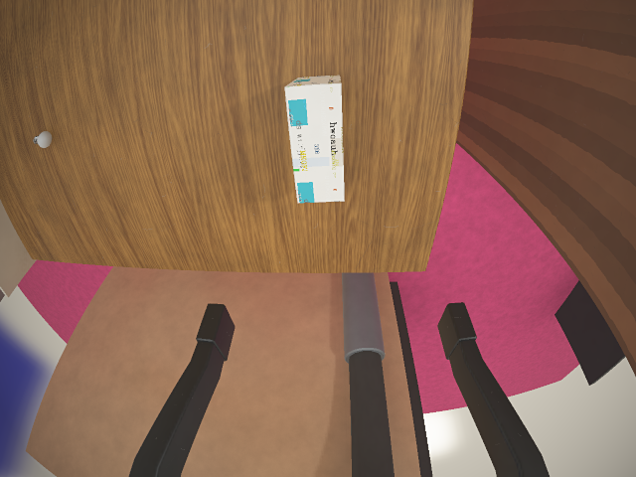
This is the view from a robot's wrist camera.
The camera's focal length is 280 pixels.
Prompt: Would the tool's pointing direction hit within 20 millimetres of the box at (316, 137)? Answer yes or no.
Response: No

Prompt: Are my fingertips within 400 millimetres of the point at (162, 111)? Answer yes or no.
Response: Yes

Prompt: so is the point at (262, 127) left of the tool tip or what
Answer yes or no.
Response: Yes

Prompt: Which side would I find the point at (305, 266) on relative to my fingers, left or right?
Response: Left

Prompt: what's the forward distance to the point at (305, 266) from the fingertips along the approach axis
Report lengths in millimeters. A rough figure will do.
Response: Approximately 234 millimetres

